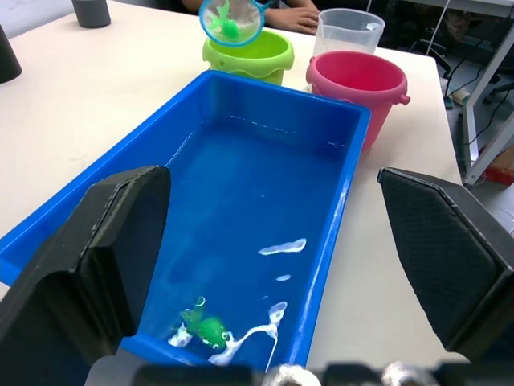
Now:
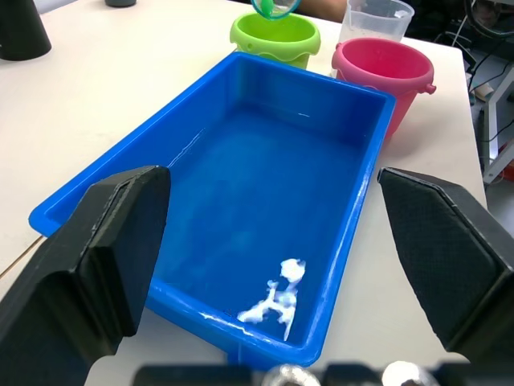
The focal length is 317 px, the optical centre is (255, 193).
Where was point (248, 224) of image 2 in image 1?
[226, 248]
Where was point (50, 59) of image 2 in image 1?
[21, 83]
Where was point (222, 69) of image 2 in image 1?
[195, 88]
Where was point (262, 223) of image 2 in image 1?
[240, 247]
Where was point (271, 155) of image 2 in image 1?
[248, 173]
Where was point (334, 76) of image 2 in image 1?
[309, 91]
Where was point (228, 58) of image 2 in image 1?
[201, 76]
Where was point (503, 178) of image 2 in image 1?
[485, 179]
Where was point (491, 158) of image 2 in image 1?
[473, 159]
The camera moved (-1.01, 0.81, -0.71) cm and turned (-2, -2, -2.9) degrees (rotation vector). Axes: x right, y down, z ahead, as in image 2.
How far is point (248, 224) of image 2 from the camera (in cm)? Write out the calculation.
Match in image 1: (226, 248)
Lens distortion: small
With the camera's turn undone = (226, 248) rotated by (2, 2, 2.9) degrees = (235, 235)
Disparity in x = 235 − 248 = -13 px
Pixels from centre = 235 − 255 = -20 px
Depth = (focal length × move right − pixels from centre × move ahead) ÷ disparity = (317 × (-1.01) − (-20) × (-0.71)) ÷ (-13) = (-320.17 − 14.2) ÷ (-13) = -334.37 ÷ (-13) = 25.7 cm
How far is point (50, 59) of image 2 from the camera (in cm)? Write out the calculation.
Match in image 1: (21, 83)
Lens distortion: small
With the camera's turn undone = (21, 83) rotated by (2, 2, 2.9) degrees = (41, 62)
Disparity in x = 41 − 50 = -9 px, too small to triangulate
Estimated depth ≈ 46.6 cm
